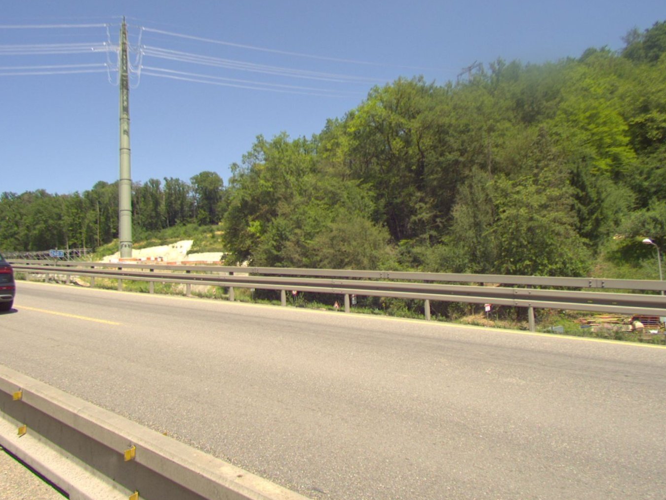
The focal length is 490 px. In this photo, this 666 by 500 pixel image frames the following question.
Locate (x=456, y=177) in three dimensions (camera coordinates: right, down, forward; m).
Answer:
(13.15, -7.53, 53.82)

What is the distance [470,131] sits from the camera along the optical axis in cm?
5428

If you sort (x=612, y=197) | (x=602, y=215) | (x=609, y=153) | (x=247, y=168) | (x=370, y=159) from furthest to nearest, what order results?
(x=247, y=168), (x=370, y=159), (x=609, y=153), (x=612, y=197), (x=602, y=215)

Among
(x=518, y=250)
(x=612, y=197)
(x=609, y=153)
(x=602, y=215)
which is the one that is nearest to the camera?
(x=518, y=250)

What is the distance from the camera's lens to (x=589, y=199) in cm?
4683

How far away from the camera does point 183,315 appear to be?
10.2 m

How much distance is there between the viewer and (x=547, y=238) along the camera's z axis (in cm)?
4077

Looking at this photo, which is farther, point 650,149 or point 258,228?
point 258,228

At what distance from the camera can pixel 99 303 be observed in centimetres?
1301

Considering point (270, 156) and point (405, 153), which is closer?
point (270, 156)

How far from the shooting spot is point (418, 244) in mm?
57298

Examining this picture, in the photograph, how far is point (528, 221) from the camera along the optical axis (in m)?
44.1

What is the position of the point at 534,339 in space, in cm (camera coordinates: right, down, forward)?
(1467, 634, 3765)

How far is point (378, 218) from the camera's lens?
62.6m

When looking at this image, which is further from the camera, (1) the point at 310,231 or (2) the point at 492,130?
(2) the point at 492,130

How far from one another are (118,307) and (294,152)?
60107 mm

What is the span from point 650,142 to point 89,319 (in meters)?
68.4

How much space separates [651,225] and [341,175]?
35530 mm

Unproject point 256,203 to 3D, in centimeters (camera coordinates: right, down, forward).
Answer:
(-1243, -729, 7871)

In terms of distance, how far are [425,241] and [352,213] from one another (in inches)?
401

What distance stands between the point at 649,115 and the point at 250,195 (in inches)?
2044

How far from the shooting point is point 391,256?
48.1m

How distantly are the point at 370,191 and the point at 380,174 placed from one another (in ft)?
47.1
